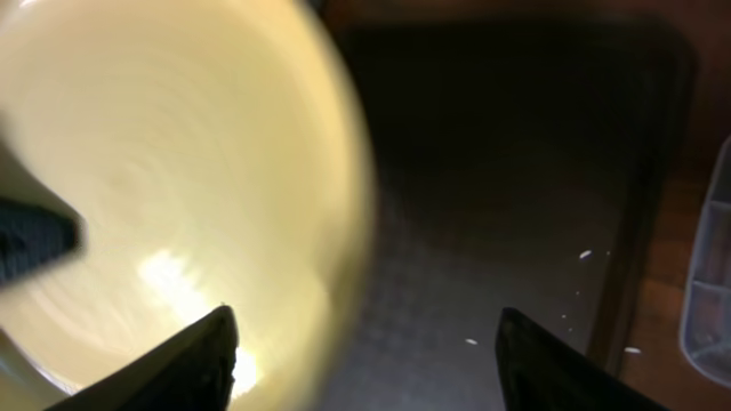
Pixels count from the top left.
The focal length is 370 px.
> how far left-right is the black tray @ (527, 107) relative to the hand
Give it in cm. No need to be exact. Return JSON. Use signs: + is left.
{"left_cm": -12}
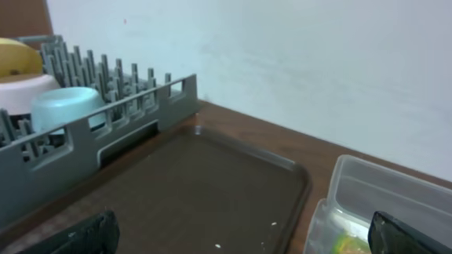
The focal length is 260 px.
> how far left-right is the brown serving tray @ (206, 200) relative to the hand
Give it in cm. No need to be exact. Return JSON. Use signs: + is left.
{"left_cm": 5}
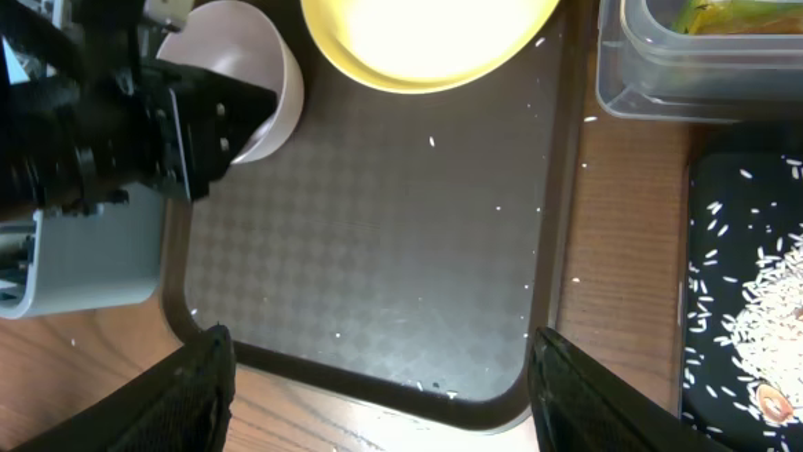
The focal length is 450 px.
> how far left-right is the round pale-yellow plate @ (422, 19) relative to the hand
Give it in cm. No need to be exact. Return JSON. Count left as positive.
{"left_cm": -3}
